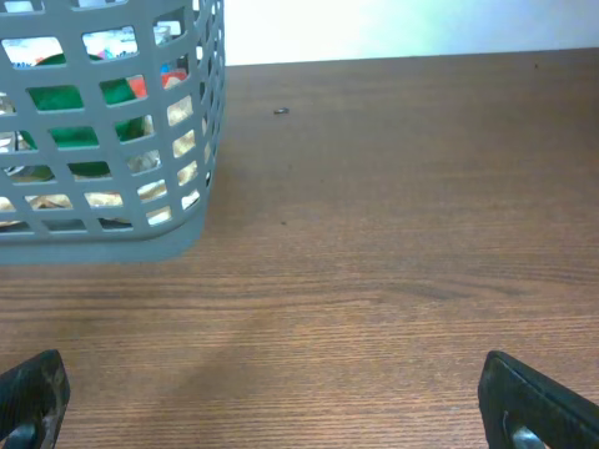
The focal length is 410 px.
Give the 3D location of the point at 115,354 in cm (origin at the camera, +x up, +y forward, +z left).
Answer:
(-8.2, 24.7, 11.6)

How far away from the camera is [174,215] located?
26.8 centimetres

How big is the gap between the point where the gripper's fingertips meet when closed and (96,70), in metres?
0.16

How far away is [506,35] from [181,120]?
1.792ft

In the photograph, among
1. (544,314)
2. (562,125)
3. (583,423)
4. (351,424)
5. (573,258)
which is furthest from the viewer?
(562,125)

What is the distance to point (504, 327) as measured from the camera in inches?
10.48

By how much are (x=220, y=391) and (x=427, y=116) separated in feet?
1.21

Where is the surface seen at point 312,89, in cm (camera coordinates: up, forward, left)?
(17.2, 51.5, -1.6)

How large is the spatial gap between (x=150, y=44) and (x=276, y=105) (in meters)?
0.31

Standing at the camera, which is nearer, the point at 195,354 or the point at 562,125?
the point at 195,354

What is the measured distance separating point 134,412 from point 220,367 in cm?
5.3

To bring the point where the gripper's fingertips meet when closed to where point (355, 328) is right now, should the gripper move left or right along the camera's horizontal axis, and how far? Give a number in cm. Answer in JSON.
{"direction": "right", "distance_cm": 4.1}

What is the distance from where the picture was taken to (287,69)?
0.56 m

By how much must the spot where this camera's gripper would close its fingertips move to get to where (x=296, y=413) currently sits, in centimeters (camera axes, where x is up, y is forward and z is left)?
(-7.0, 13.0, -0.4)

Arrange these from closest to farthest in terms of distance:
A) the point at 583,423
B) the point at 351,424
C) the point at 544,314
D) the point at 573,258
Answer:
the point at 583,423, the point at 351,424, the point at 544,314, the point at 573,258

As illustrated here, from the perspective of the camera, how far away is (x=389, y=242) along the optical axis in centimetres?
32.0

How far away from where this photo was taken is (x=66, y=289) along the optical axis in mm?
282

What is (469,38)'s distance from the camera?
58.3 centimetres

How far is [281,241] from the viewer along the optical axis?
32.0 cm

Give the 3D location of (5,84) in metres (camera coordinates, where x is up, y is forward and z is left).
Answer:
(0.067, 0.184, 0.141)

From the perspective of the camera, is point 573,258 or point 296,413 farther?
point 573,258

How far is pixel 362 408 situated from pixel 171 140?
186 mm

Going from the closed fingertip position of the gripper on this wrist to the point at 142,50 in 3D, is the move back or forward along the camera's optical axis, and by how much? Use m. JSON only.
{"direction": "forward", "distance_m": 0.091}

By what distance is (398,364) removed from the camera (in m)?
0.25

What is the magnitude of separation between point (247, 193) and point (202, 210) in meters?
0.07

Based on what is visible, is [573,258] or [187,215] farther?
[573,258]

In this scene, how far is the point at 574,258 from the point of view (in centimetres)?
31.0
